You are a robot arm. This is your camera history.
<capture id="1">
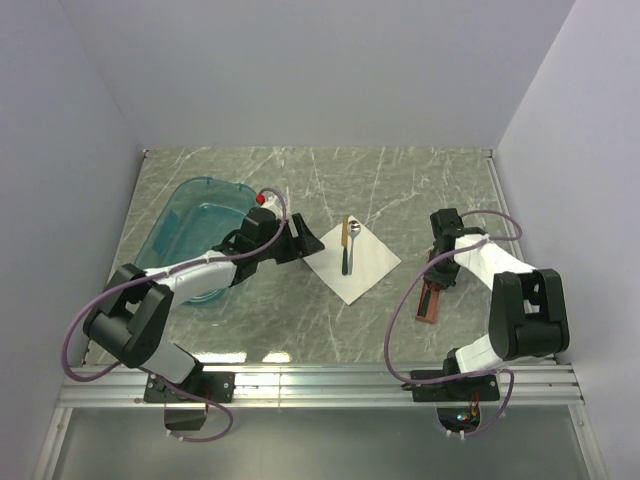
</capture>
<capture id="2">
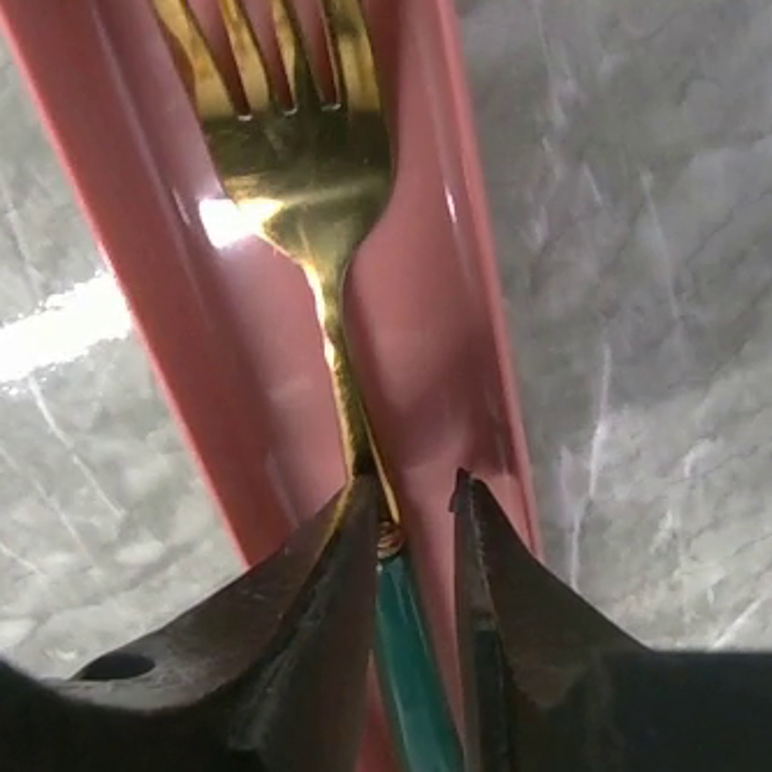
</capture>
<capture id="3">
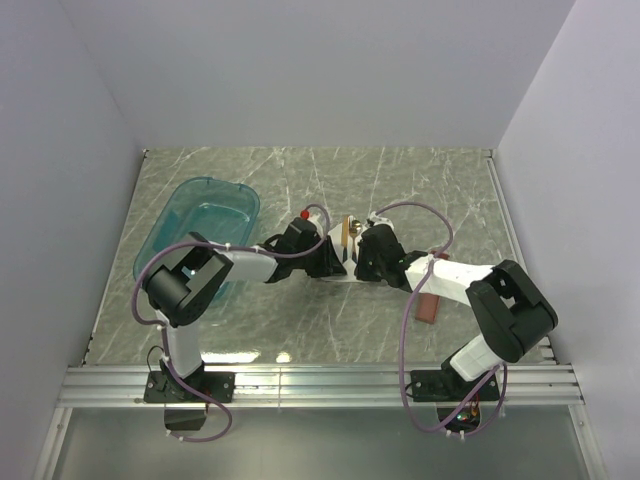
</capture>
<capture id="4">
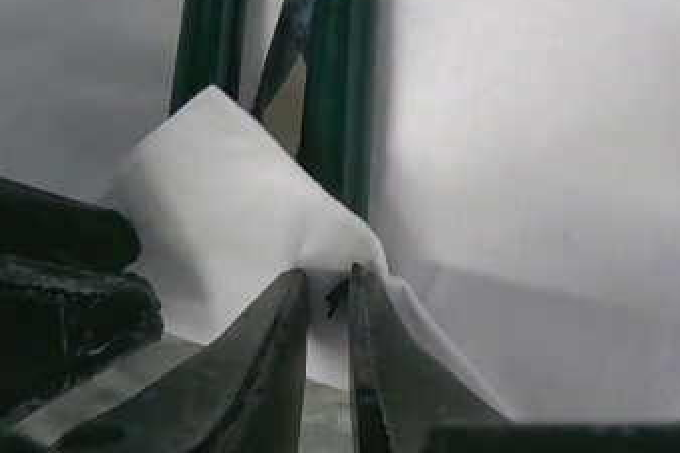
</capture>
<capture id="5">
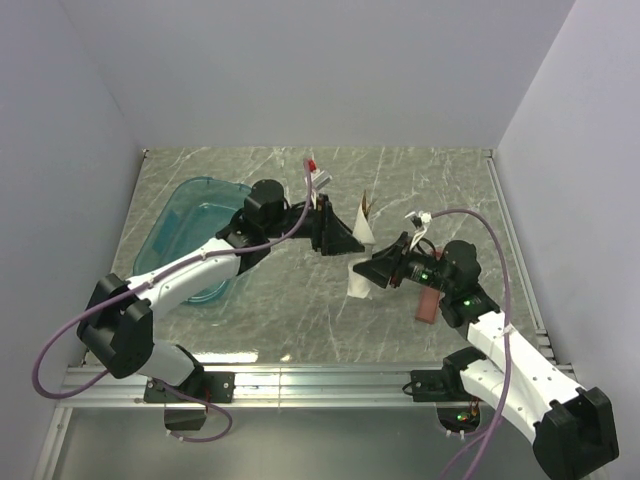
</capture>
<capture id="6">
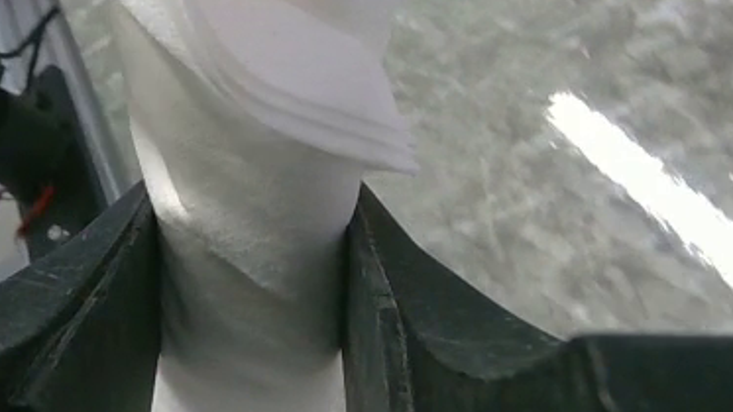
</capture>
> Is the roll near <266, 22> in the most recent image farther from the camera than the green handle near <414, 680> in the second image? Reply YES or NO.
NO
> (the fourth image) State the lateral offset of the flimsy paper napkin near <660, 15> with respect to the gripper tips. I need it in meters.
0.057m to the right
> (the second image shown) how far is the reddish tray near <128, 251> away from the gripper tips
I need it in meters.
0.058m
